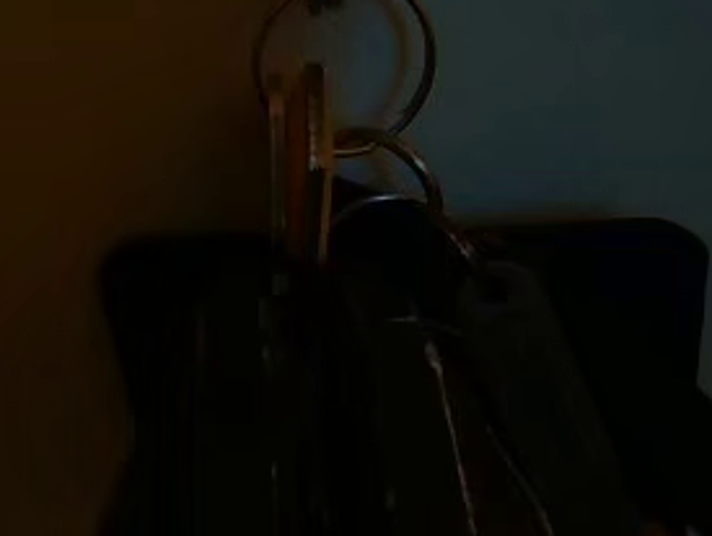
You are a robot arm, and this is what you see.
[request] How far apart are the spot at pixel column 275, row 335 and the keys near column 428, row 506 in real space, point to point? Roughly is fine.
[reply] ~2 cm
[request] Compare the depth of the keys near column 428, row 506 and the spot at pixel column 633, row 6. Which is farther?
[reply] the spot at pixel column 633, row 6
[request] If I'm looking through this camera, how far away is the spot at pixel column 480, row 60? Roughly is fine.
[reply] Somewhere near 12 cm.
[request] Estimate how far from the lens the spot at pixel column 708, row 60 is. Roughly is fine.
[reply] Its depth is about 12 cm.
[request] Does the spot at pixel column 275, row 335 or the spot at pixel column 710, row 330 sit farther from the camera?
[reply] Farther: the spot at pixel column 710, row 330
[request] I need to know: is the spot at pixel column 379, row 366 over 10 cm from the camera? (yes/no)
[reply] No.
[request] Tell me the distance from the viewpoint to the spot at pixel column 418, row 368. Roughly is fine.
[reply] The camera is 8 cm from the spot at pixel column 418, row 368.
[request] Determine the distance from the spot at pixel column 633, row 6 to the spot at pixel column 708, row 60. Roughly is fine.
[reply] Roughly 1 cm in a straight line.
